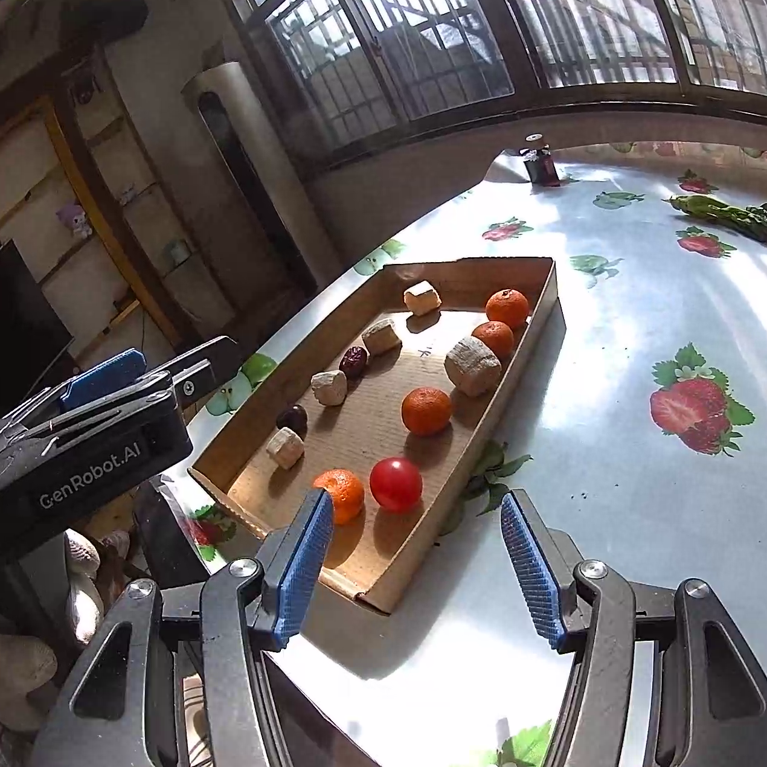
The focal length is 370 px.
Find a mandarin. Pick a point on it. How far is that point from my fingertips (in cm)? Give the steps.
Where the fingertips would meet: pixel (418, 501), depth ~ 12.9 cm
Mandarin: pixel (342, 493), depth ~ 20.5 cm
Ahead = object depth - fingertip depth = 20.5 - 12.9 = 7.6 cm
Right of the fingertips ~ -4.3 cm
Down from the fingertips ~ 1.7 cm
Distance = sqrt(ahead**2 + right**2 + down**2) = sqrt(7.6**2 + (-4.3)**2 + 1.7**2) = 8.9 cm
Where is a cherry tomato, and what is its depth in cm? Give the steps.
Location: (395, 484)
Edges: (395, 457), (395, 513)
Apparent size = 513 - 457 = 56 px
True size ~ 3.1 cm
Depth = focal length * true size / apparent size = 370 * 3.1 / 56 = 20.5 cm
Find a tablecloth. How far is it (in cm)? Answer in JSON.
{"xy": [603, 416], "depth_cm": 20.8}
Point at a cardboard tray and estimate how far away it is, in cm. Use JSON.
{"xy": [533, 337], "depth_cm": 25.7}
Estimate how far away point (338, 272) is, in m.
2.040
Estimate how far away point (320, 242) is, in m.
1.887
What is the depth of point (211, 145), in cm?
137.1
